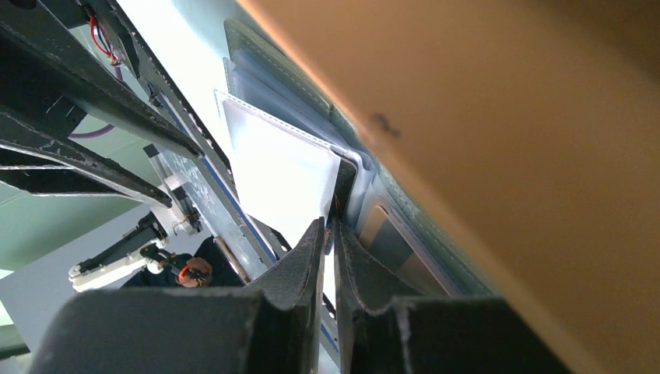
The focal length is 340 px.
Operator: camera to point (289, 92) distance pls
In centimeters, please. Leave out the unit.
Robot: 12.2
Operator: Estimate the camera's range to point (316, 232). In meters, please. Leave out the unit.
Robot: 0.123
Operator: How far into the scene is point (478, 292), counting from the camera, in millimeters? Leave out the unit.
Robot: 90
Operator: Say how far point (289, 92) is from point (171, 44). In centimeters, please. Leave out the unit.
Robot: 15.2
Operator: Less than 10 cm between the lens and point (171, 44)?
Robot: nope
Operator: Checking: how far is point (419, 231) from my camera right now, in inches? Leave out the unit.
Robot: 3.8
